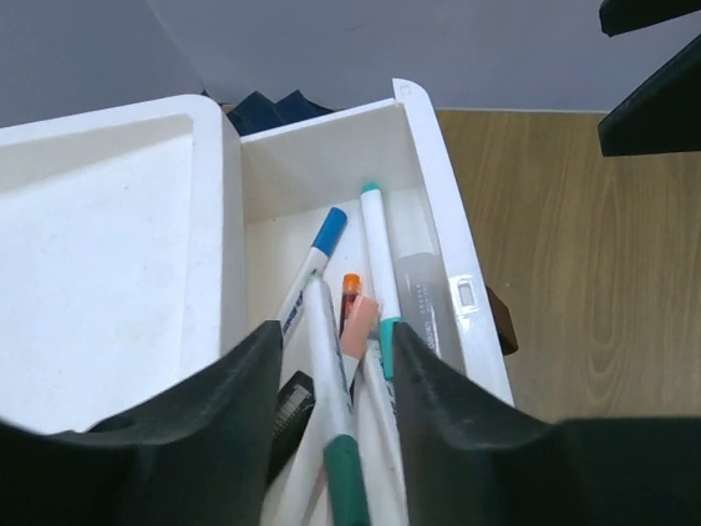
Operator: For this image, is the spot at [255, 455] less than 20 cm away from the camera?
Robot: yes
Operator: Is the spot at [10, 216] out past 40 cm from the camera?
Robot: no
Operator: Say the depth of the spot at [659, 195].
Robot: 42.7 cm
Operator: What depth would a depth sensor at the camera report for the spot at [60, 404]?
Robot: 19.7 cm
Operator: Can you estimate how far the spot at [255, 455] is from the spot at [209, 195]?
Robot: 14.5 cm
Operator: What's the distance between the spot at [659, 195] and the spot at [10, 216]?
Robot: 49.0 cm
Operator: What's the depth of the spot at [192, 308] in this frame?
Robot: 19.0 cm
